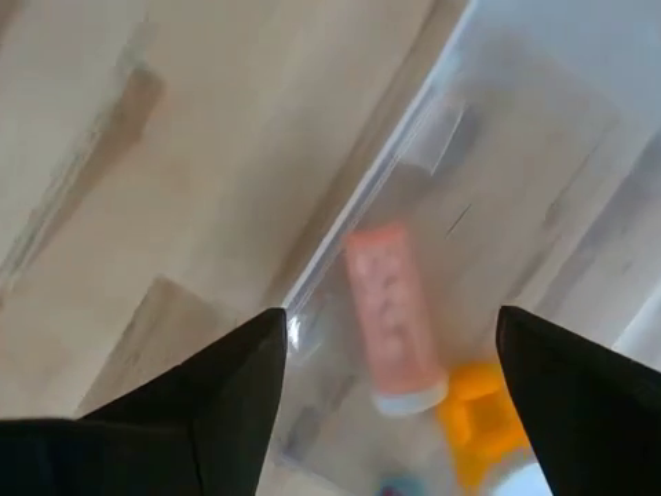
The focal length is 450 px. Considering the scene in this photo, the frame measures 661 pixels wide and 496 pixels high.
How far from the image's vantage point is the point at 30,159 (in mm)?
166

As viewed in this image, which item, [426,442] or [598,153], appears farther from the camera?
[426,442]

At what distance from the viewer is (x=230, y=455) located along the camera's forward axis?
0.072 meters

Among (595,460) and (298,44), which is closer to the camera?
(595,460)

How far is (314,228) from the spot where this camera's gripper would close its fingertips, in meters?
0.069

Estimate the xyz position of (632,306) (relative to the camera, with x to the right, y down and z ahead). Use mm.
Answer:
(121, 24, 171)

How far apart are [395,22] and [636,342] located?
0.157 metres

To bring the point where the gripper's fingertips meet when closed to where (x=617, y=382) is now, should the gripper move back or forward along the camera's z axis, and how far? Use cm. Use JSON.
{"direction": "back", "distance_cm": 4.4}

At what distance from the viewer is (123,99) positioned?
163 millimetres

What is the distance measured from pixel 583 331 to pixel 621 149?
0.072 m

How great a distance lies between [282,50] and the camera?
160 mm

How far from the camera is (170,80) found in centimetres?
16.2

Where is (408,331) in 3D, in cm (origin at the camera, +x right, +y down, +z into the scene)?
(3.1, 3.3, 17.4)

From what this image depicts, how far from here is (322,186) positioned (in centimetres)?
16.6

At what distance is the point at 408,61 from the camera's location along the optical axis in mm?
159

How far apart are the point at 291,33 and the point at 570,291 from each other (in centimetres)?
14.4

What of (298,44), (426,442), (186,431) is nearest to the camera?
(186,431)

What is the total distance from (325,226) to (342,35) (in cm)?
6.9

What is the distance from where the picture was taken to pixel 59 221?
0.557ft

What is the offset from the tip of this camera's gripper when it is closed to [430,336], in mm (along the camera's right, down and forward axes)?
(23, 17, 66)

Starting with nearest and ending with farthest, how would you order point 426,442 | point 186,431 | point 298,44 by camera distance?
point 186,431 < point 298,44 < point 426,442

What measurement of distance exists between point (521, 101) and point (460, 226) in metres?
0.051

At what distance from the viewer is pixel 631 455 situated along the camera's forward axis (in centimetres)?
6.0

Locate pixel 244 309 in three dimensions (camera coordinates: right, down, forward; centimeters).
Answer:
(-3.3, 2.4, 17.4)

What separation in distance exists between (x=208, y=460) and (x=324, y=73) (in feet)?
0.441

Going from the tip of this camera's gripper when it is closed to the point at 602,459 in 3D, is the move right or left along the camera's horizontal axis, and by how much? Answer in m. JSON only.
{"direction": "right", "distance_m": 0.025}

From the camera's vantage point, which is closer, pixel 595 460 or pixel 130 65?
pixel 595 460
